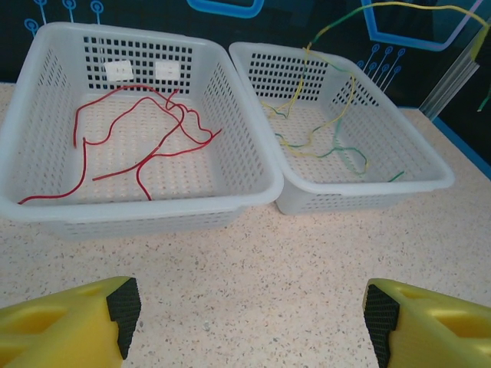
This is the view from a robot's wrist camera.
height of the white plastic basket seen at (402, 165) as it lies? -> about 10.5 centimetres
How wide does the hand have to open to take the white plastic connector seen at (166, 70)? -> about 3.9 centimetres
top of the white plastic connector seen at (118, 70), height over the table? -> about 5.6 centimetres
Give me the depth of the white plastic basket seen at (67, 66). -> about 43.6 centimetres
